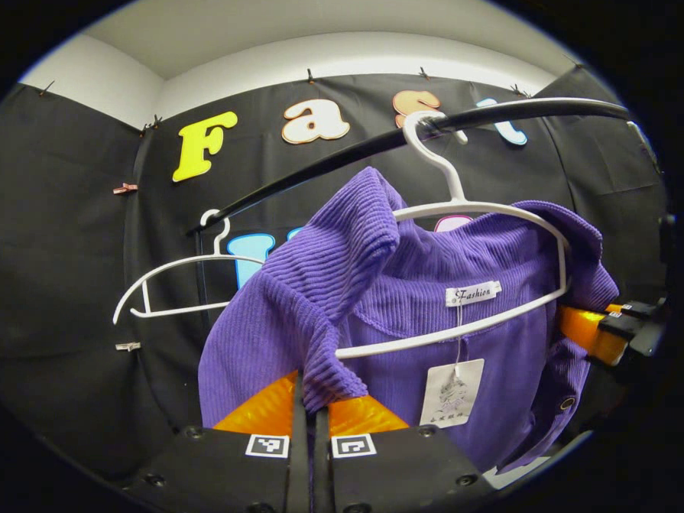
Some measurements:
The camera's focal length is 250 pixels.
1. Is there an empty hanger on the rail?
Yes, an empty white hanger is on the rail.
2. What is the distance between the camera and the spot at (224, 429) in centimetres?
Approximately 6.4 cm.
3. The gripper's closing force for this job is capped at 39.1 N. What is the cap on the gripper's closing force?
39.1 N
4. Depth to the spot at (233, 210), please. [centimetres]
It's roughly 34.2 cm from the lens.
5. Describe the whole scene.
Grippers with orange fingers are handling a purple corduroy garment on a white hanger. A dark rail runs across the view, with another white hanger on it to the left. Behind it are black cloth and colorful cut-out letters, below a pale wall.
6. 40 cm — is the spot at (264, 157) closer than that to the camera?
Nope
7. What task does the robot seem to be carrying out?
Hanging a garment on a hanger
8. Of the purple sweater at (433, 323) and the spot at (124, 254), which lies nearer to the camera?
The purple sweater at (433, 323).
